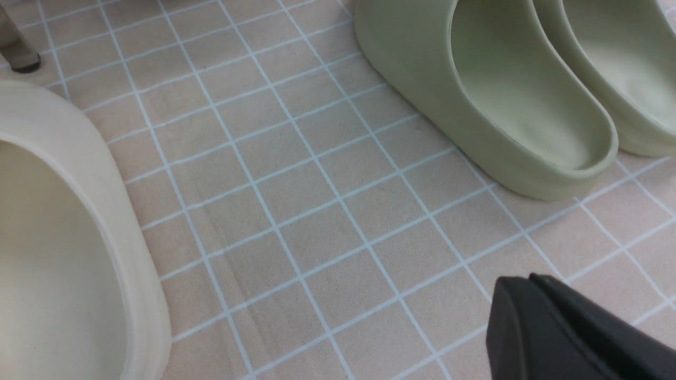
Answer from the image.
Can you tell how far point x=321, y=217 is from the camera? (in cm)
31.9 centimetres
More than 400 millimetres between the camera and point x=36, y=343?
no
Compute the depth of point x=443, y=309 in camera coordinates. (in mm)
287 millimetres
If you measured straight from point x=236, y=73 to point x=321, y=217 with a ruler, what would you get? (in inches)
6.0 inches
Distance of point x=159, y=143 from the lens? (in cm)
35.0 centimetres
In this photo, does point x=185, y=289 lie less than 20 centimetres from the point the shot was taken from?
no
